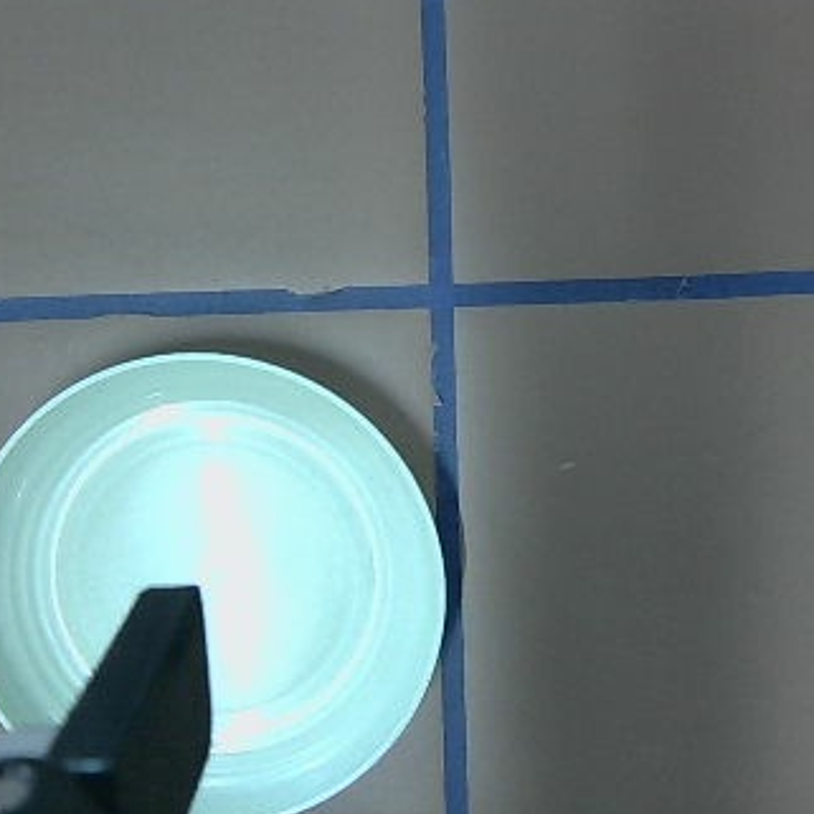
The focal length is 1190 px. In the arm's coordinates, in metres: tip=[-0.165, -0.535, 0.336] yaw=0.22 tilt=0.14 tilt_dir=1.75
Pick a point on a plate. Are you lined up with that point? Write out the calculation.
Plate: pixel (214, 472)
Spot straight below the gripper: (517, 370)
Offset right in the image ≈ -0.125 m
Offset up in the image ≈ -0.041 m
Image right, in the arm's axes = (cos(yaw), sin(yaw)) = (cos(0.22), sin(0.22)) = (0.976, 0.218)
Image up, in the arm's axes = (-sin(yaw), cos(yaw)) = (-0.218, 0.976)
Move = offset right × image right + offset up × image up = -0.125 × (0.976, 0.218) + (-0.041) × (-0.218, 0.976) = (-0.113, -0.067) m
New position = tip + move = (-0.165, -0.535) + (-0.113, -0.067) = (-0.278, -0.602) m
Distance to move = √((-0.113)² + (-0.067)²) = 0.131 m
Lined up (within 0.02 m)? 0.131 ≥ 0.02, so no
